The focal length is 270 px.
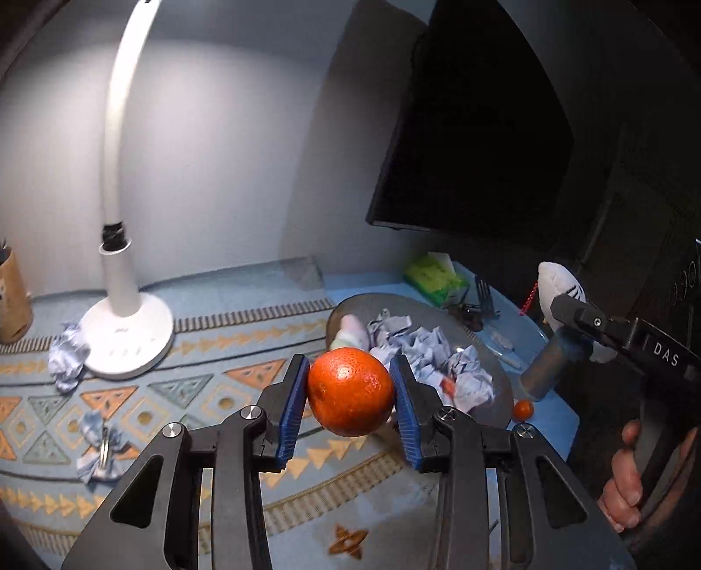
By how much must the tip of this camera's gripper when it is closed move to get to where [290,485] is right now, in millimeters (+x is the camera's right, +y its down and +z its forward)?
(-54, 151, 77)

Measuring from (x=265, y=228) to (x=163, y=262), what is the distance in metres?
0.180

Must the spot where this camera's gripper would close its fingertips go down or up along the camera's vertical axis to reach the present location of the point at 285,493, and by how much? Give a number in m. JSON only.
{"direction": "down", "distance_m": 0.155}

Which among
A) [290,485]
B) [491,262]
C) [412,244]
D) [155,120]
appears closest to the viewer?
[290,485]

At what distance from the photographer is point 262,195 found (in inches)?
15.23

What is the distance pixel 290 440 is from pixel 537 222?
101.7 cm

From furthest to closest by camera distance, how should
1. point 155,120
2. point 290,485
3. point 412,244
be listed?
point 412,244, point 155,120, point 290,485

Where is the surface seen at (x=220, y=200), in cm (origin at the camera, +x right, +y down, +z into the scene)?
(-19.0, -13.8, 35.4)

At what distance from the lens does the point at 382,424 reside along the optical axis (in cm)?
10.2

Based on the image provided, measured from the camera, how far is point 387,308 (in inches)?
16.19

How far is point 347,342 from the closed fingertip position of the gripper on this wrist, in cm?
17.1

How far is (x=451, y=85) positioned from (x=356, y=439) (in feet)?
1.680

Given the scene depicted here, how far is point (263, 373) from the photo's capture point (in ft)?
1.030

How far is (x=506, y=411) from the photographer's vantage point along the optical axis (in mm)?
268

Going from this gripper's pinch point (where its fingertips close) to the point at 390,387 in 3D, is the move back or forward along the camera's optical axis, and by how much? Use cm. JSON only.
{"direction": "back", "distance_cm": 2.9}

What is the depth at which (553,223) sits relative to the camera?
2.869 ft

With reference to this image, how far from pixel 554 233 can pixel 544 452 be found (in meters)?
1.327

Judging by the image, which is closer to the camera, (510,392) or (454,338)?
(510,392)

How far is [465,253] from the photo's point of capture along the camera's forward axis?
2.607 ft

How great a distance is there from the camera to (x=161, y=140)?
0.251m

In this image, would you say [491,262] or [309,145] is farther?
[491,262]

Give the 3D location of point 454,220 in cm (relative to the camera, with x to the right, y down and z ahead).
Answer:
(21.4, -14.5, 49.7)

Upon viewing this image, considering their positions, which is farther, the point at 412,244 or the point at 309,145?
the point at 412,244

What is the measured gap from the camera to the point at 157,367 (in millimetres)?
261

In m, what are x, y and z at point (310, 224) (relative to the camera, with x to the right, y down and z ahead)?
(-0.065, -0.121, 0.466)

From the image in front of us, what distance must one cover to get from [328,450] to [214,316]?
0.815ft

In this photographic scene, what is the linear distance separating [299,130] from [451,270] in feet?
1.467
